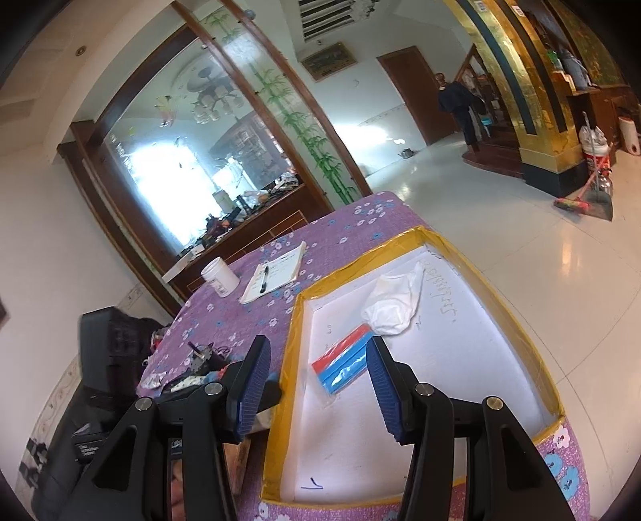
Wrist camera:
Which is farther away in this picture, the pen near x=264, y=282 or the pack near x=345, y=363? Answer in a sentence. It would be the pen.
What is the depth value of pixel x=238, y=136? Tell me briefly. About 1.32 m.
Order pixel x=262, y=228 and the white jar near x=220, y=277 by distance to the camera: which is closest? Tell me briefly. Should be the white jar near x=220, y=277.
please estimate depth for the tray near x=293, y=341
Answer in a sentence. I'd estimate 0.32 m.
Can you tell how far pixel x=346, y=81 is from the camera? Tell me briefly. 3.40 m from the camera.
